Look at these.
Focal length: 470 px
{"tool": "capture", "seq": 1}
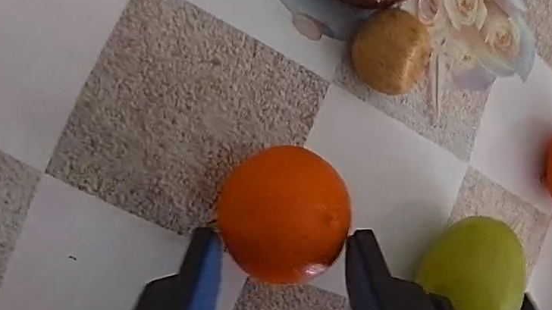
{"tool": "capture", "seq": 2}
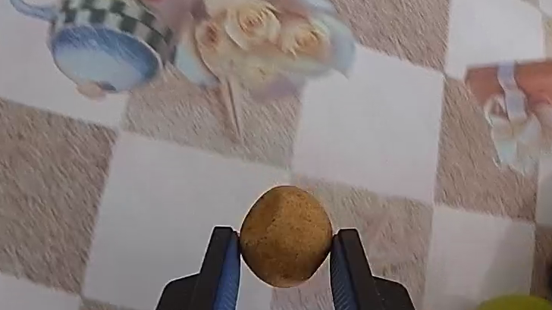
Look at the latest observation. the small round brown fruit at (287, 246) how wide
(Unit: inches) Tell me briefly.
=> About 0.9 inches.
